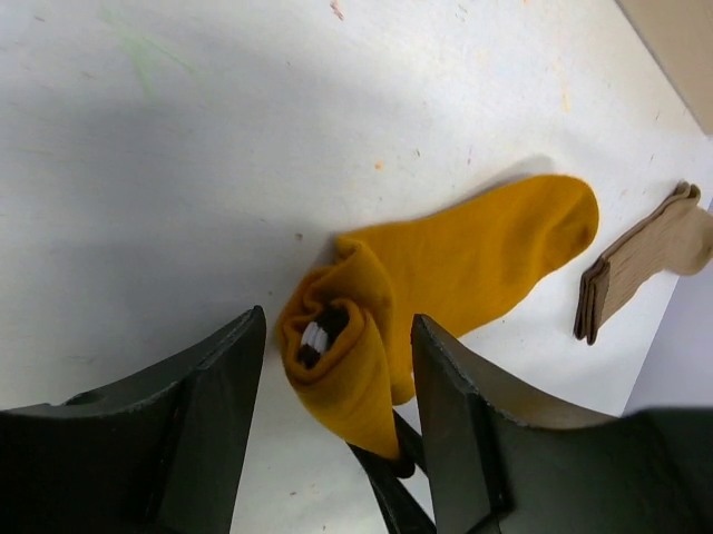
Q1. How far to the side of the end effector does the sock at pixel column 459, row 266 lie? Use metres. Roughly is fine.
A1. Right by 0.06 m

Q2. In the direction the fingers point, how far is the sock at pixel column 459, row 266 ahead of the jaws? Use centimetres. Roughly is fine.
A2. 6 cm

